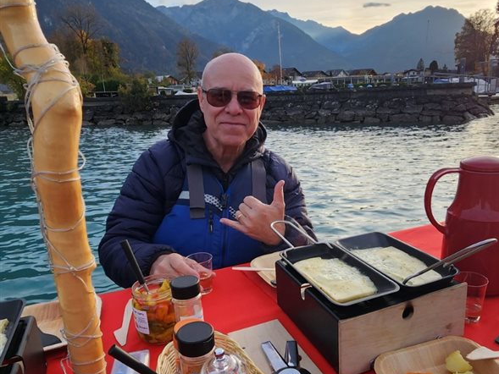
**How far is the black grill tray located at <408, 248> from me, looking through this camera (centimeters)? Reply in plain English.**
About 70.1 cm from the camera.

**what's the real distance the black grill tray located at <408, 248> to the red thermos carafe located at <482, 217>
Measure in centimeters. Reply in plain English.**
approx 12.9 cm

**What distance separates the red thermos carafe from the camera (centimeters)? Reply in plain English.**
73.5 cm from the camera.

